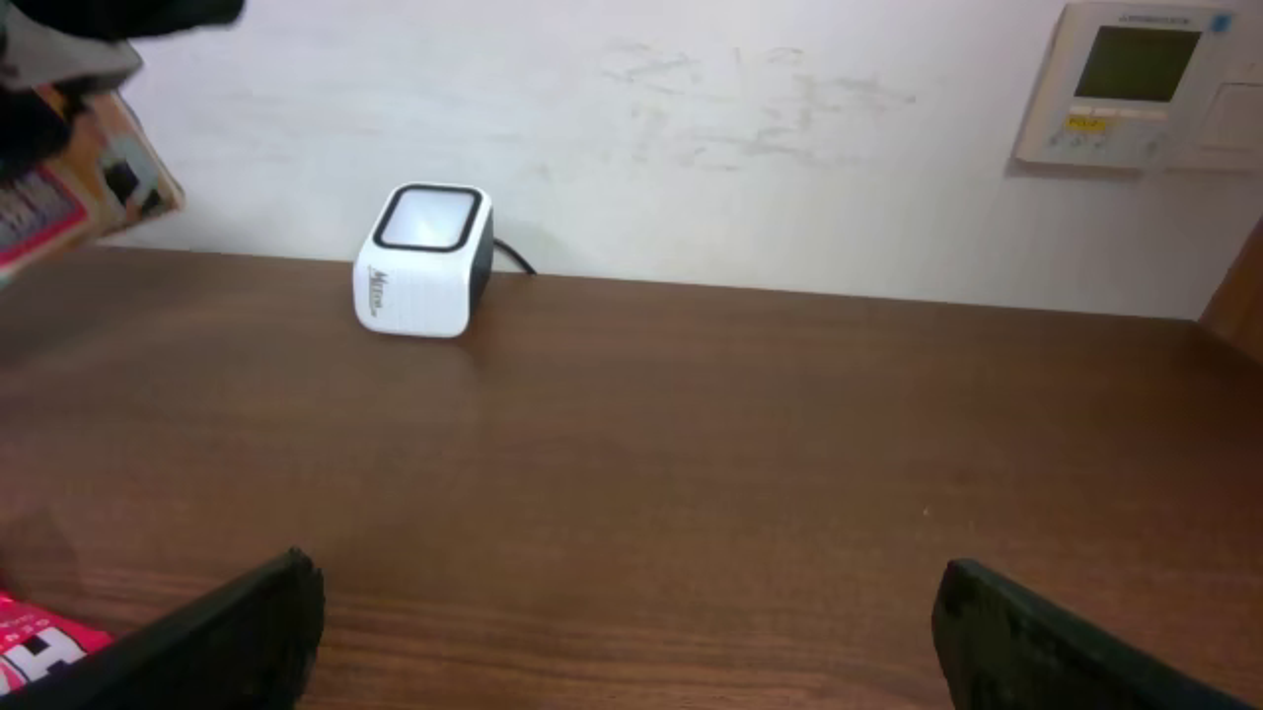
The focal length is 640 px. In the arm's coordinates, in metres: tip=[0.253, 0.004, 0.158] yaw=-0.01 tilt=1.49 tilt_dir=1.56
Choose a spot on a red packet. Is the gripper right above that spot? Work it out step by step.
Red packet: pixel (46, 641)
Spot straight below the gripper: below the picture
Gap right in the picture ≈ -0.210 m
Gap up in the picture ≈ 0.087 m
Picture right, in the arm's axes = (cos(yaw), sin(yaw)) = (cos(-0.01), sin(-0.01)) = (1.000, -0.010)
Picture up, in the arm's axes = (-sin(yaw), cos(yaw)) = (0.010, 1.000)
Move = gap right × picture right + gap up × picture up = -0.210 × (1.000, -0.010) + 0.087 × (0.010, 1.000) = (-0.209, 0.089) m
Target = tip + move = (0.253, 0.004) + (-0.209, 0.089) = (0.044, 0.093) m
Length of the move = √((-0.209)² + 0.089²) = 0.227 m
Lined up (within 0.02 m)? 0.227 ≥ 0.02, so no
